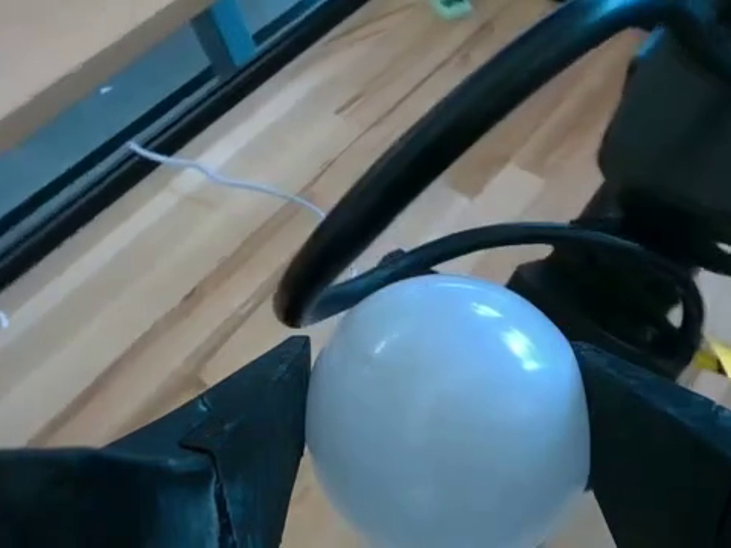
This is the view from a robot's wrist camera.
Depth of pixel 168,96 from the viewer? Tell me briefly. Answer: From the lens, pixel 168,96 is about 190.1 centimeters away.
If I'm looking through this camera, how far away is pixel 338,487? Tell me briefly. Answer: The camera is separated from pixel 338,487 by 9.0 centimeters.
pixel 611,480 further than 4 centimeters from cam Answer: Yes
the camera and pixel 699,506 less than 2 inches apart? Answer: No
